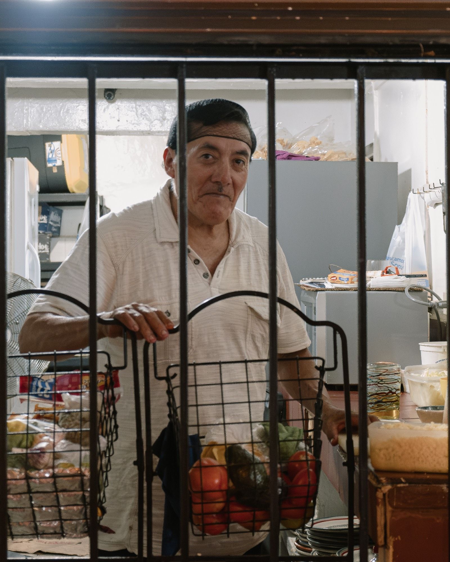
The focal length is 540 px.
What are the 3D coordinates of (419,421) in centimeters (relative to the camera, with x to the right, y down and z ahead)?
(54, 39, 149)

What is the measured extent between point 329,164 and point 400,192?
593 millimetres

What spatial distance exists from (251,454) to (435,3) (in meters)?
0.49

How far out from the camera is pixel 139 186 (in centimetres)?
541

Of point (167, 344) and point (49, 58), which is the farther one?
point (167, 344)

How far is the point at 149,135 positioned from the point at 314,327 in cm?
240

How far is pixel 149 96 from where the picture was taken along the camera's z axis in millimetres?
4262

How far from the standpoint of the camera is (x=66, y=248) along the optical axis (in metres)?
5.09

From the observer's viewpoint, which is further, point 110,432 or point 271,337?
point 110,432

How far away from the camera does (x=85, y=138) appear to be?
5605mm

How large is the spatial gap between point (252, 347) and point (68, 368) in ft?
10.7

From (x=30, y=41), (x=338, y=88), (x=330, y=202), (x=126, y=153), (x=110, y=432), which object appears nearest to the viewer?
(x=30, y=41)

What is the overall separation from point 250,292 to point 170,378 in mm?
139

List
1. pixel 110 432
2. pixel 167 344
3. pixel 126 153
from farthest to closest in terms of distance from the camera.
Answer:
pixel 126 153 → pixel 167 344 → pixel 110 432

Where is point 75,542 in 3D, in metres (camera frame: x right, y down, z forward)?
(-0.53, 0.92, 1.89)

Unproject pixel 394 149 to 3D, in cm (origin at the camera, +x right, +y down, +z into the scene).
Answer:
(118, -91, 375)

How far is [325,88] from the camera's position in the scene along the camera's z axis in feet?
14.5

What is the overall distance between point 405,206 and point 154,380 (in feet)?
9.41

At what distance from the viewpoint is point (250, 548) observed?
1.31 metres

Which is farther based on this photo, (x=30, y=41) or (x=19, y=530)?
(x=19, y=530)

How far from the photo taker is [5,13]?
435 millimetres

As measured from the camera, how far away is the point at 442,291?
110 inches

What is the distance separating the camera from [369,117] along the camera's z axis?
4355 millimetres
